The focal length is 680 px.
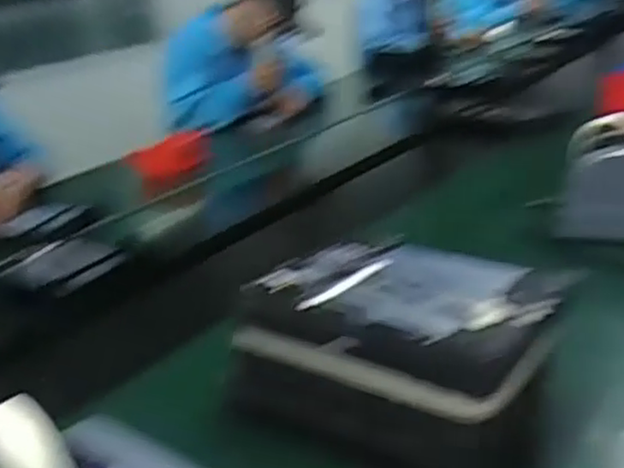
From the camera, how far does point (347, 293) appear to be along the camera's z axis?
57.5cm

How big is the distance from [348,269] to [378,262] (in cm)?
3.2

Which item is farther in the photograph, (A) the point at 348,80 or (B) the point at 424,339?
(A) the point at 348,80

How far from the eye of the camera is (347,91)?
7.824ft

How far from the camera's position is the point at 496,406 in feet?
1.560

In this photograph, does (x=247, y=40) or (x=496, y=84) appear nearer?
(x=247, y=40)

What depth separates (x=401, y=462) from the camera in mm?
537

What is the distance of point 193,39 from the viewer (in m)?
2.163

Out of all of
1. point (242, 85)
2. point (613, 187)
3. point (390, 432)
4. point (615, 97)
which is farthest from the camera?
point (242, 85)

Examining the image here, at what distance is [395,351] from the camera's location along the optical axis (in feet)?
1.653

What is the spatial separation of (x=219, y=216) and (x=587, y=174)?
3.311 ft

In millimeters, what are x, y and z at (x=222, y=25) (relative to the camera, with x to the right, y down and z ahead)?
(-281, -659, 2146)

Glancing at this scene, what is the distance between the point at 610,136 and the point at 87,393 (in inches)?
29.05

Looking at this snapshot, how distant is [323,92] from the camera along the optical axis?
2206 mm

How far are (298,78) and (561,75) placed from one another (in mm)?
1036

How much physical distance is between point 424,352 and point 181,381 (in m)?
0.288

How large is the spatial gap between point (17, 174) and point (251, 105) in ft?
2.589

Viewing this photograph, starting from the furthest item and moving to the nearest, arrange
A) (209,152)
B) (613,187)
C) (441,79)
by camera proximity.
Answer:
(441,79) → (209,152) → (613,187)

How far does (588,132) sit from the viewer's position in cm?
90.9

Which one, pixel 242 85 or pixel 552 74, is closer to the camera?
pixel 242 85

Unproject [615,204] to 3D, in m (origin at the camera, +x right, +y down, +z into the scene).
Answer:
(0.399, -0.038, 0.877)

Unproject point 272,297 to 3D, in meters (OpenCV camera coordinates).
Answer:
(-0.033, 0.055, 0.590)

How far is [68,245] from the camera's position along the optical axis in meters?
1.218
